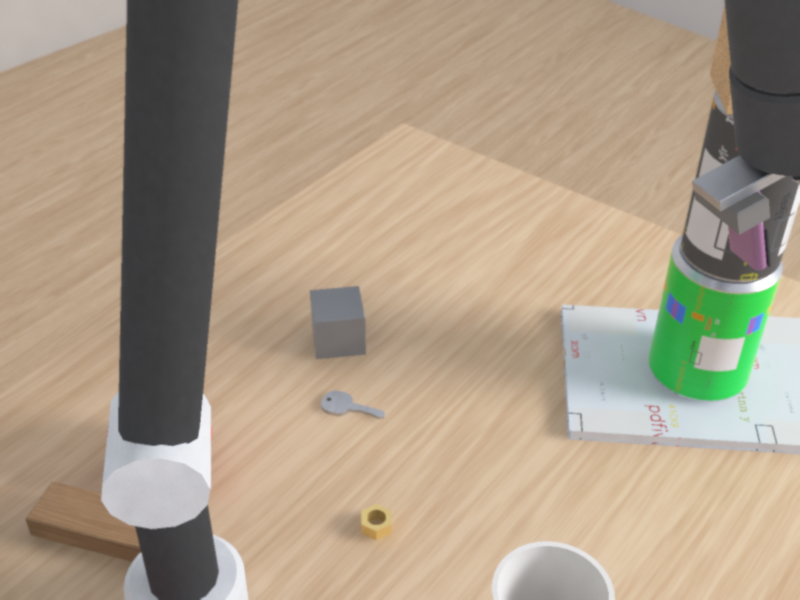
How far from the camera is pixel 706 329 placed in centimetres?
72.5

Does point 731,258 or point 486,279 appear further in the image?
point 486,279

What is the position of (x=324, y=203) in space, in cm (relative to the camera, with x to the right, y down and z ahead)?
(-6.9, -8.9, 97.6)

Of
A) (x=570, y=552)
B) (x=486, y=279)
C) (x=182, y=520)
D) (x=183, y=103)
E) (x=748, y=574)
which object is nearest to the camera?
(x=183, y=103)

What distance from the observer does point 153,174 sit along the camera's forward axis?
425mm

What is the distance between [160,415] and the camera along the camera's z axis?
0.51 meters

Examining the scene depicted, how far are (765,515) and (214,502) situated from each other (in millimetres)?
366

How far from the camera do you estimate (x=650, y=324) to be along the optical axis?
836mm

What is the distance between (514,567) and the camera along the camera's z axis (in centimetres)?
58.8

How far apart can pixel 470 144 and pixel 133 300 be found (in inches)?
92.44

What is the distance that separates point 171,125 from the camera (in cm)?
41.0

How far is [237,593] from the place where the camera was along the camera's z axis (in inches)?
24.29

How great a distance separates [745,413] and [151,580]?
1.404 feet

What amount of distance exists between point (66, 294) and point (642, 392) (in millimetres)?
1752

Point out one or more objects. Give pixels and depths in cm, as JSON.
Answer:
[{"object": "cube", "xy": [338, 322], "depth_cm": 79.4}, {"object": "can", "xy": [708, 330], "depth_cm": 72.5}]

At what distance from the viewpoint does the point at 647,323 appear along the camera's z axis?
837mm

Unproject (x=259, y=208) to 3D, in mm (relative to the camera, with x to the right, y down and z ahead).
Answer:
(-335, -218, 2534)

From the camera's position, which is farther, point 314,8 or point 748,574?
point 314,8
